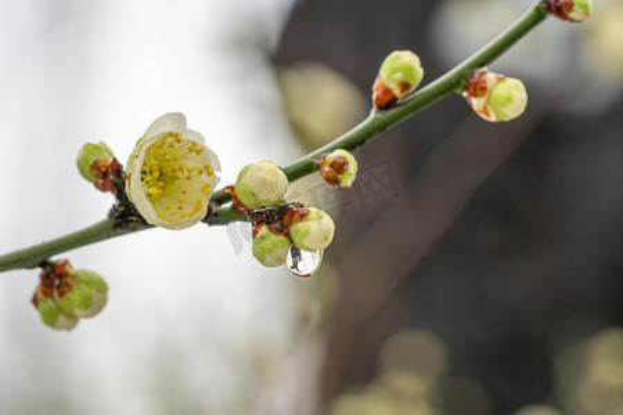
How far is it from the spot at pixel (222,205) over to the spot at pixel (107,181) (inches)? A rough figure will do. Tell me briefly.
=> Roughly 1 inch in a straight line.
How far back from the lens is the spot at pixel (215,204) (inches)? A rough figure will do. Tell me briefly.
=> Approximately 6 inches.
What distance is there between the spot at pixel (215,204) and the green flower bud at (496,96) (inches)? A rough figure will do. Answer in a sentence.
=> It's about 2 inches.
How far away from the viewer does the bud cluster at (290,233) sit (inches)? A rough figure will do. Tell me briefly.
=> Approximately 5 inches.
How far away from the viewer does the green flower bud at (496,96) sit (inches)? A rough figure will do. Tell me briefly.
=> Maybe 6 inches.
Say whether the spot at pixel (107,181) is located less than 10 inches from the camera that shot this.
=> yes
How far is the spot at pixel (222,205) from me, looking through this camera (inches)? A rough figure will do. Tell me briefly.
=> Somewhere near 6 inches.
